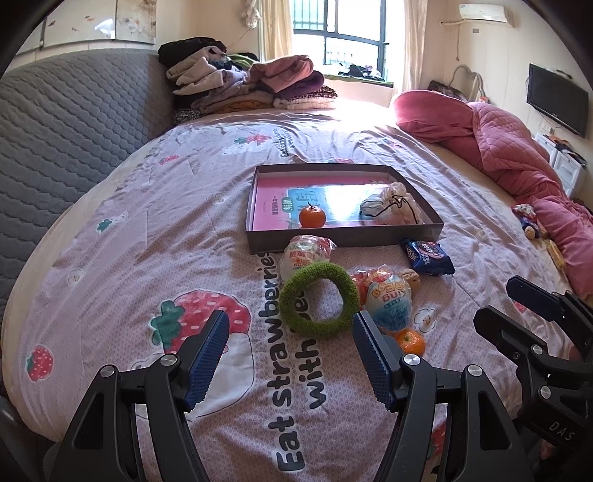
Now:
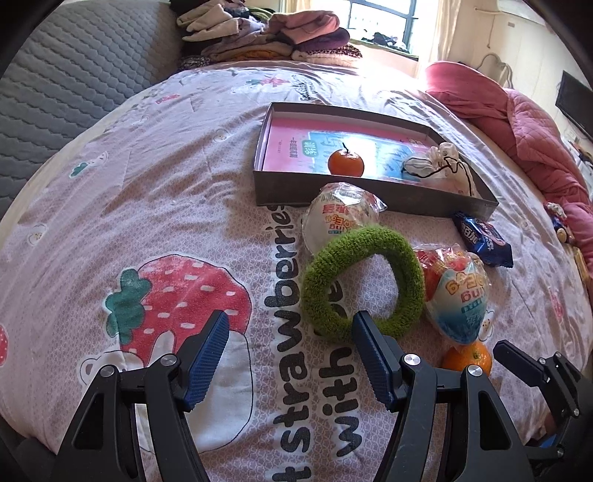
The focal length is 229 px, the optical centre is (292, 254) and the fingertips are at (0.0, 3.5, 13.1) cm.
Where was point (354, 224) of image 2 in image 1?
[308, 262]
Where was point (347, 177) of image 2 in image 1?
[310, 229]
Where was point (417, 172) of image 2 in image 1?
[370, 213]
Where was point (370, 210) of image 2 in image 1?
[321, 251]
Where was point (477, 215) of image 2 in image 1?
[425, 237]
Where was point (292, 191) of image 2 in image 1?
[274, 242]
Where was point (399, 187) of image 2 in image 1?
[351, 229]
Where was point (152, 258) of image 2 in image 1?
[182, 293]
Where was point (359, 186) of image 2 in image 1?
[318, 234]
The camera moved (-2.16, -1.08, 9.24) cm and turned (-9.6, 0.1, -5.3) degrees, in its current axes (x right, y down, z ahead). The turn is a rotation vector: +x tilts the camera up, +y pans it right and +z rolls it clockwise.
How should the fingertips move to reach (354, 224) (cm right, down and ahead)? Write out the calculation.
Match in image 1: (308, 262)
Lens distortion: too large to triangulate
Depth ≈ 13.7 cm
Right of the camera = (x - centre x) × depth / focal length = (354 - 292) × 13.7 / 229 = 3.7 cm
Down from the camera = (y - centre y) × depth / focal length = (224 - 254) × 13.7 / 229 = -1.8 cm
From the fingertips = (right, down, depth) - fingertips = (3.7, -1.8, 13.7) - (0.0, 3.5, 13.1) = (3.7, -5.3, 0.6) cm
Between the fingers? no
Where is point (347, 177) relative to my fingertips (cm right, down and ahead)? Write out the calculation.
Match in image 1: (310, 229)
Lens distortion: too large to triangulate
Depth ≈ 18.6 cm
Right of the camera ≈ 4.7 cm
Down from the camera ≈ -6.6 cm
From the fingertips = (right, down, depth) - fingertips = (4.7, -6.6, 18.6) - (0.0, 3.5, 13.1) = (4.7, -10.1, 5.5) cm
Between the fingers? no
